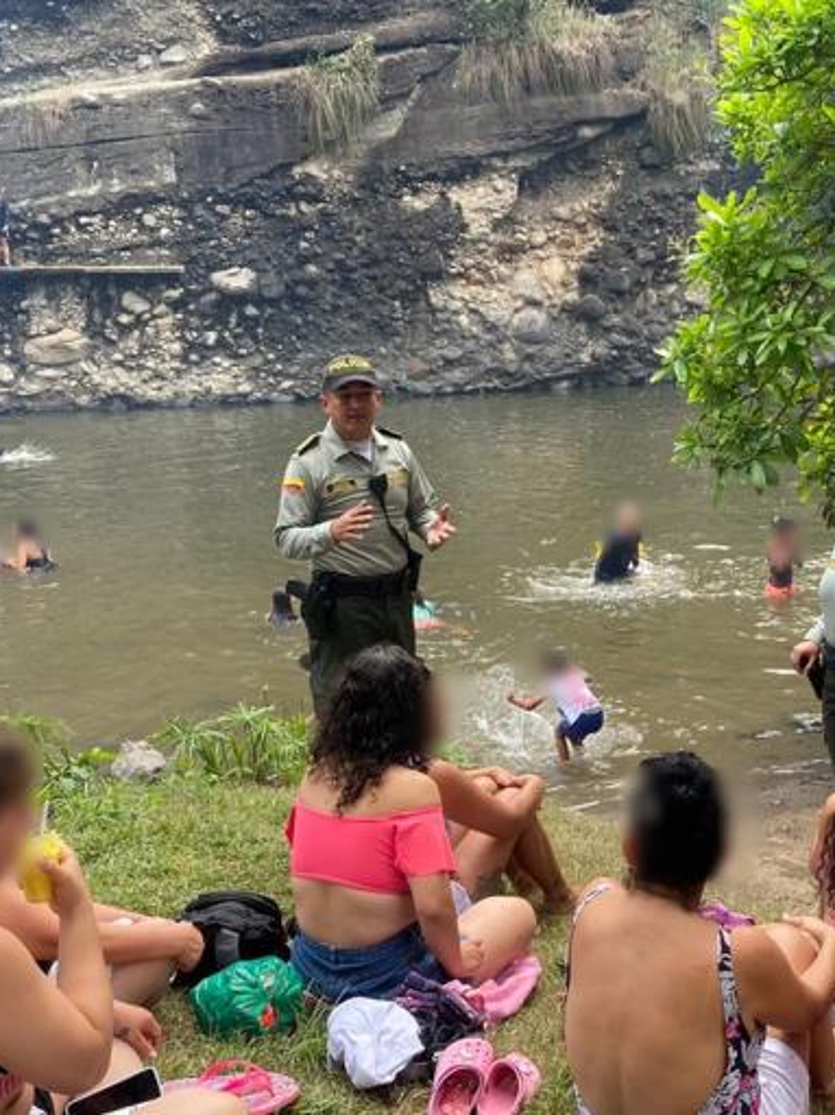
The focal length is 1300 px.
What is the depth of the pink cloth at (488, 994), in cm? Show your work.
Endpoints: (451, 993), (541, 962)
True span: about 30.6 cm
Span in the image = sqrt((541 - 451)^2 + (993 - 962)^2) = 95 px
Depth = focal length * true span / span in the image = 1300 * 30.6 / 95 = 418.7 cm
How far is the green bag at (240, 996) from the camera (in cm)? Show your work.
Endpoints: (189, 995), (303, 994)
True span: about 35.1 cm
Span in the image = sqrt((303 - 189)^2 + (995 - 994)^2) = 114 px
Depth = focal length * true span / span in the image = 1300 * 35.1 / 114 = 400.3 cm
